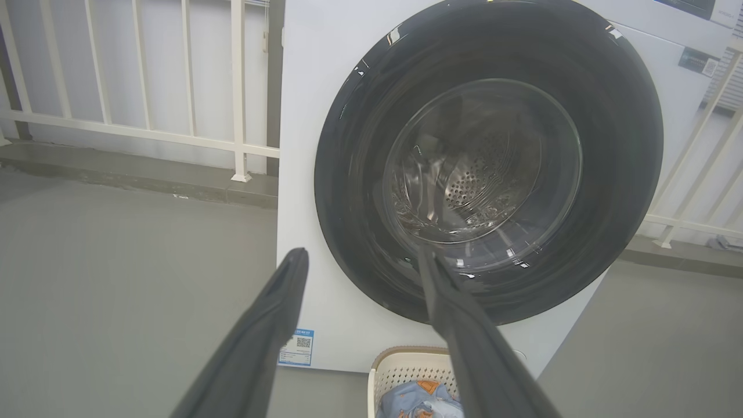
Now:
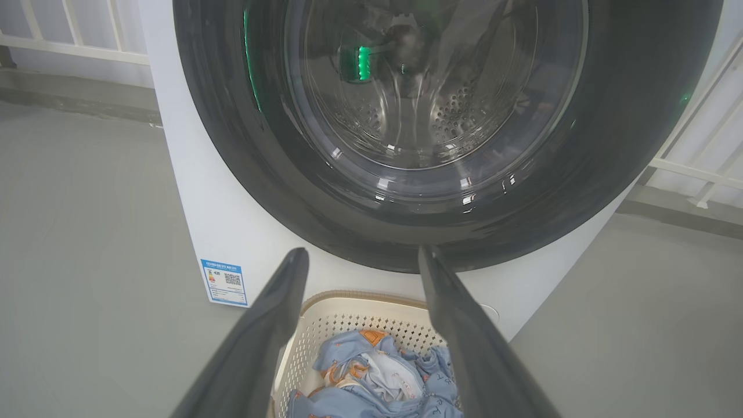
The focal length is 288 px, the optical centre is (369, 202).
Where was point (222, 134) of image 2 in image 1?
[333, 229]
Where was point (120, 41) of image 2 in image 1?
[149, 122]
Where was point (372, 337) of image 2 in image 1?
[429, 386]
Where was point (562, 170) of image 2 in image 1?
[572, 244]
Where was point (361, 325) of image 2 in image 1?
[416, 376]
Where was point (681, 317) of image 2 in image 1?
[666, 347]
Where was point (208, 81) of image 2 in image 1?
[332, 194]
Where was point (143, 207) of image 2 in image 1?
[185, 278]
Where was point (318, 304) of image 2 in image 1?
[385, 359]
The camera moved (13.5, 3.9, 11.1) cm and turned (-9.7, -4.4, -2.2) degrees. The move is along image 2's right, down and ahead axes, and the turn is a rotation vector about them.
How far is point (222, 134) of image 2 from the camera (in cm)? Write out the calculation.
In image 1: (333, 229)
Lens distortion: small
Corrected for the turn = (333, 229) rotated by (9.7, 4.4, 2.2) degrees = (355, 179)
Shift in x = 355 - 222 = 133 px
Pixels from centre = 355 - 369 = -14 px
Depth = (focal length * move right - pixels from centre * move ahead) / shift = (288 * 13.5 - (-14) * 11.1) / 133 = (3888 - (-155.4)) / 133 = 4043.4 / 133 = 30.4 cm
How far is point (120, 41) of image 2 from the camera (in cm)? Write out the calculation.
In image 1: (149, 122)
Lens distortion: too large to triangulate
Estimated depth ~ 95.0 cm
